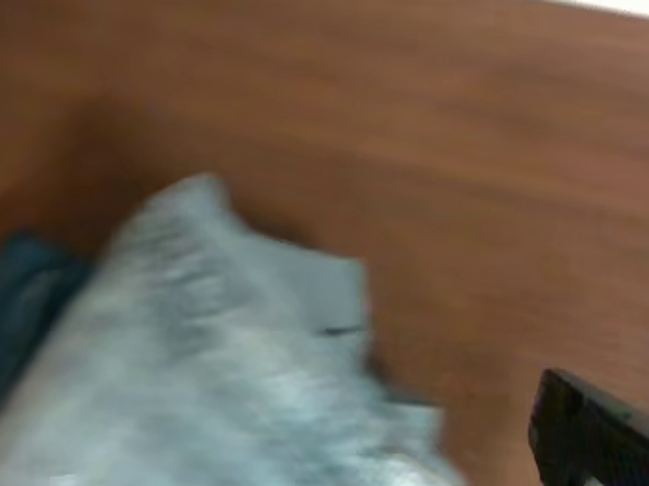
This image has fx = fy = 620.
How far would my fingertips travel in a straight line to get to the garment located at (198,416) (centimeters)? Format: JSON
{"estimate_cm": 17.4}
